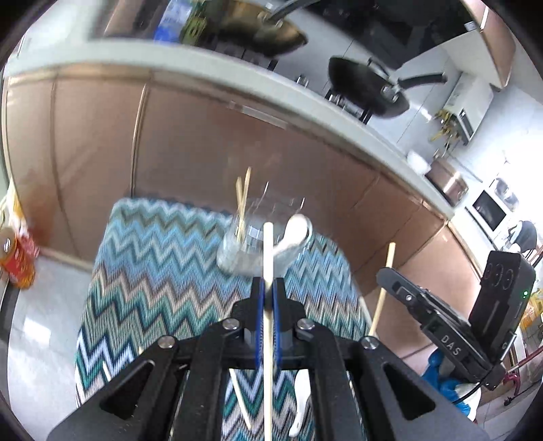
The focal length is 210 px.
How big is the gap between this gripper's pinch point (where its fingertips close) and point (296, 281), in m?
0.337

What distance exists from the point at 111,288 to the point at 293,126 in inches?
17.28

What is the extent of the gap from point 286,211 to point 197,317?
25.2 centimetres

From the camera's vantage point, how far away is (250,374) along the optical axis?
0.901ft

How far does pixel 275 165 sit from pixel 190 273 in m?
0.278

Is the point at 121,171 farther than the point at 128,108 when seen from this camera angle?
Yes

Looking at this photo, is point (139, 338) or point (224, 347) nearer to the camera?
point (224, 347)

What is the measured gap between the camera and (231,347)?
0.070m

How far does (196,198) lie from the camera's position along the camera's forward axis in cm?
46.5

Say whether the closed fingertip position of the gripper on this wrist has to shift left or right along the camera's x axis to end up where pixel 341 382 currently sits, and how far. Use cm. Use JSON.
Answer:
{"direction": "right", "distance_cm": 2.2}

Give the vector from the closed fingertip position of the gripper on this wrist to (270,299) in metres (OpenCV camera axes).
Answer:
(0.001, 0.007, -0.012)

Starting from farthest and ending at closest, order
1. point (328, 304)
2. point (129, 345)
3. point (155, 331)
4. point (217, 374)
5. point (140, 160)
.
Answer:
1. point (328, 304)
2. point (140, 160)
3. point (155, 331)
4. point (129, 345)
5. point (217, 374)

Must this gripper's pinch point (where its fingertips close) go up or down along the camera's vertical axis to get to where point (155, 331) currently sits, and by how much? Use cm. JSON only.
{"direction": "down", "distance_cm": 12.4}

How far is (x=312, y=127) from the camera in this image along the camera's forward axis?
376 millimetres

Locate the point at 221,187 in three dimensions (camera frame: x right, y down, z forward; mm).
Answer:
(-106, -92, 455)

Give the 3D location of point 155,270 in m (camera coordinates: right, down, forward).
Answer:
(-0.202, 0.075, 0.328)

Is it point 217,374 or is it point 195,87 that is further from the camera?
point 195,87

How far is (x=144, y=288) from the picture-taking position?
29.4cm

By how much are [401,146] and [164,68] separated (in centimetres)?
132.1

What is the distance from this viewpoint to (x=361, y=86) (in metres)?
0.472

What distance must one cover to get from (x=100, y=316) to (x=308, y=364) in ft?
1.074

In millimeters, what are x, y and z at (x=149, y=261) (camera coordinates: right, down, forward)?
(-218, 60, 334)

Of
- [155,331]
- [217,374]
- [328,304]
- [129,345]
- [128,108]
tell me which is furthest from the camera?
[328,304]

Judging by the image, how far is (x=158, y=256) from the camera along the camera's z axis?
34.9cm

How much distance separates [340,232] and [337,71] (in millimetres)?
528

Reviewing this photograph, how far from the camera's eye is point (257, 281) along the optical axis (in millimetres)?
114

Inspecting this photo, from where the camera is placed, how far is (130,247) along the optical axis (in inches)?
12.86
